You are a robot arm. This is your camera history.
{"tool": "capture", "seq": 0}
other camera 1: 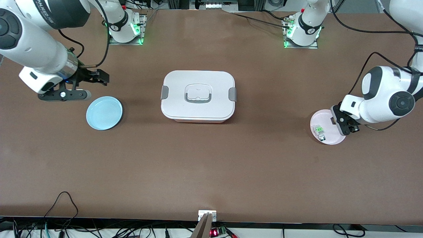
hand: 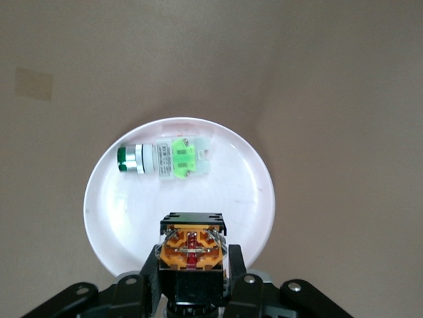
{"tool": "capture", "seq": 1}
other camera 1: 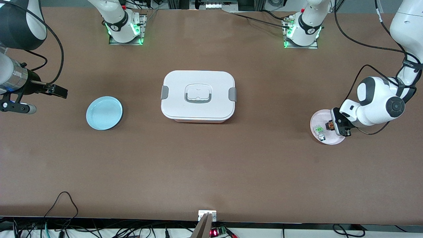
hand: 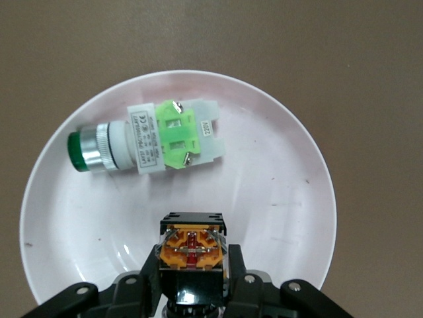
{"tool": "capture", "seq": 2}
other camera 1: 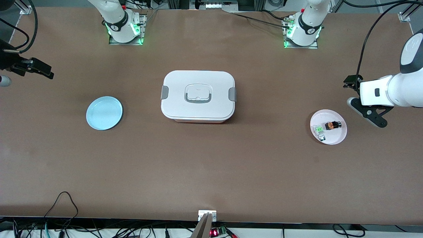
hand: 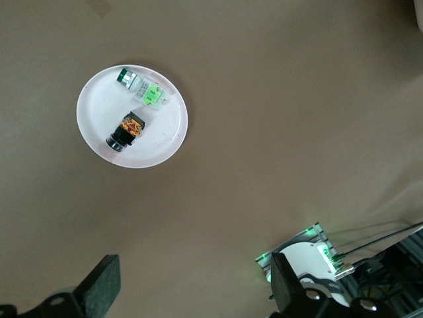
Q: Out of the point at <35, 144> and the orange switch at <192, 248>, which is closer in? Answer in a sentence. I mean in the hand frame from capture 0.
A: Of the point at <35, 144> and the orange switch at <192, 248>, the camera is closer to the orange switch at <192, 248>.
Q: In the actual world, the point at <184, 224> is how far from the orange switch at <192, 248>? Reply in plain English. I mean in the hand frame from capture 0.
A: Straight-line distance, the point at <184, 224> to the orange switch at <192, 248>: 0.014 metres.
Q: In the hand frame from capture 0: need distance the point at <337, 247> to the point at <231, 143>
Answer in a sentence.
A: The real-world distance between the point at <337, 247> and the point at <231, 143> is approximately 0.189 metres.
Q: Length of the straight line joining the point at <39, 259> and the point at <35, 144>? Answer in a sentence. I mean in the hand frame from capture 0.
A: Taking depth into account, the point at <39, 259> and the point at <35, 144> are 0.117 metres apart.
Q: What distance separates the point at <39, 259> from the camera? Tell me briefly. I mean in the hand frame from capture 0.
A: The point at <39, 259> sits 0.256 metres from the camera.
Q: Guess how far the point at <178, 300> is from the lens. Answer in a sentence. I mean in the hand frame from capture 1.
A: The distance between the lens and the point at <178, 300> is 0.135 metres.
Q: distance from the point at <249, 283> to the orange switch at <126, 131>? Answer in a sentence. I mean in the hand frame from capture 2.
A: From the point at <249, 283> to the orange switch at <126, 131> it is 0.554 metres.
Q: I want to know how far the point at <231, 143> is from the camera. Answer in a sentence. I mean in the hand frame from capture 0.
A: Looking through the camera, the point at <231, 143> is about 0.252 metres away.
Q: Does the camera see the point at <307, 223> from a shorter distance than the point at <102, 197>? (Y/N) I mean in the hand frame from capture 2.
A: N
